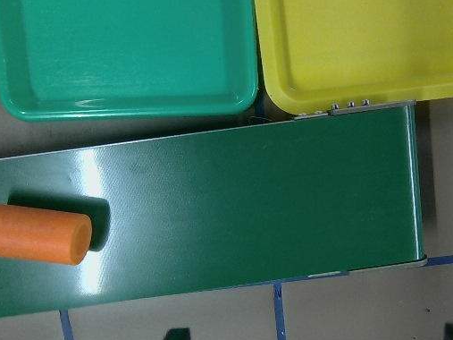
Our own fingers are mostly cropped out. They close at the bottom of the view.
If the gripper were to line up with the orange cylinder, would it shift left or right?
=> left
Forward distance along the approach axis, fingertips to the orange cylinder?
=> about 19.4 cm
